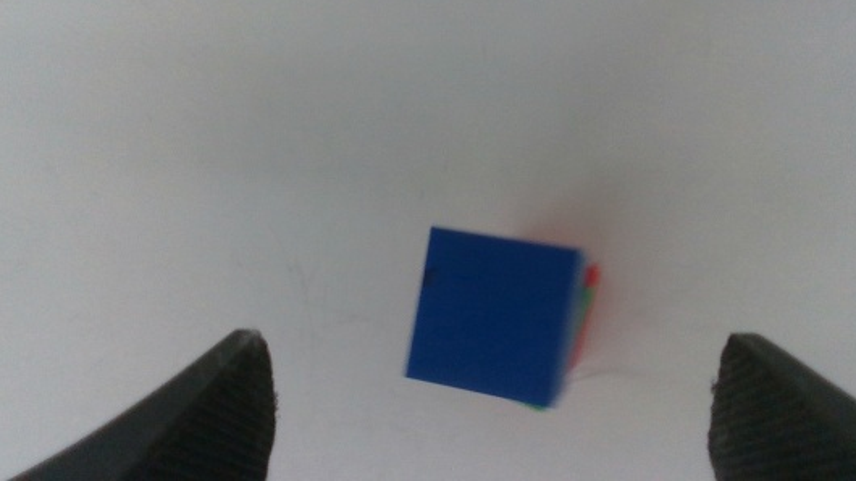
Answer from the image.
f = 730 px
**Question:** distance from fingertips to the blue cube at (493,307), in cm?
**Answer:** approximately 11.8 centimetres

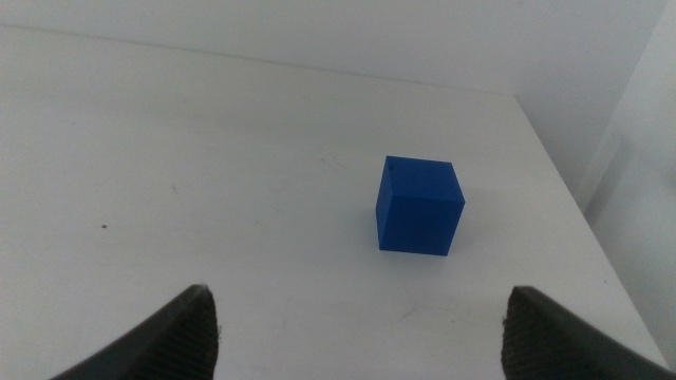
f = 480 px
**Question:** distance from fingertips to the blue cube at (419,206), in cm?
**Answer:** approximately 21.8 centimetres

